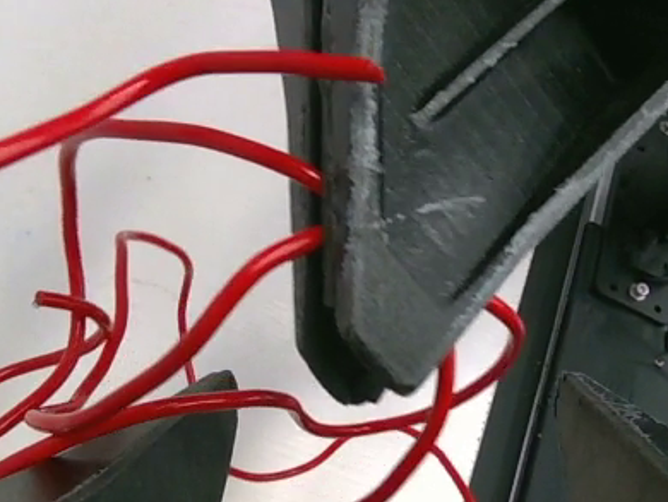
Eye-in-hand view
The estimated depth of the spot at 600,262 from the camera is 49.0 cm.
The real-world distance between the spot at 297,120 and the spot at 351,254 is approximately 2.4 cm.
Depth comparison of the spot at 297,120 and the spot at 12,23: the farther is the spot at 12,23.
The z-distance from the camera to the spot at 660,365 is 47.0 cm.
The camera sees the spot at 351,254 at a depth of 8.4 cm.
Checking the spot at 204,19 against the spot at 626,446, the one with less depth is the spot at 626,446.
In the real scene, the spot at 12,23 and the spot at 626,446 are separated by 47.2 cm, point to point.
